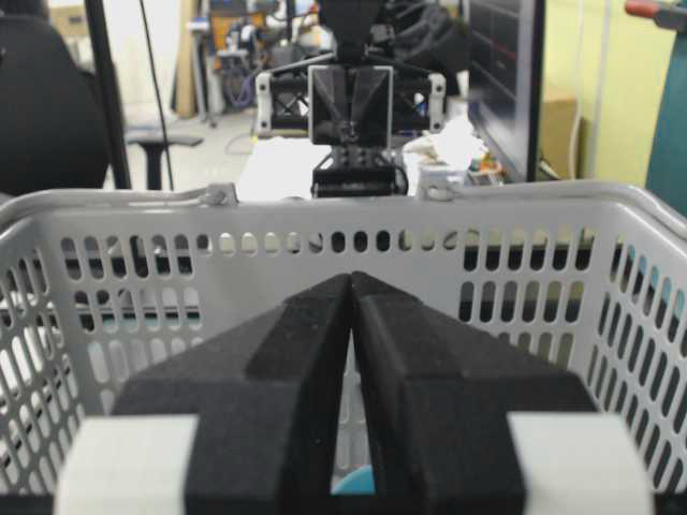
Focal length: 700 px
(1) Is the point at 563,447 less than 4.4 in away from where the picture was taken? Return JSON.
Solution: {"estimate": true}
(2) Is the point at 220,93 less than 200 in away from where the picture was taken? Return JSON.
Solution: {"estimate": true}
(3) Is the point at 589,487 less than 4 in away from where the picture was taken? Return JSON.
Solution: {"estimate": true}
(4) Is the point at 169,16 less than 100 in away from where the picture was taken? Return JSON.
Solution: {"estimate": false}
(5) Is the point at 419,423 less than 6 in away from where the picture was taken? Return JSON.
Solution: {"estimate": true}
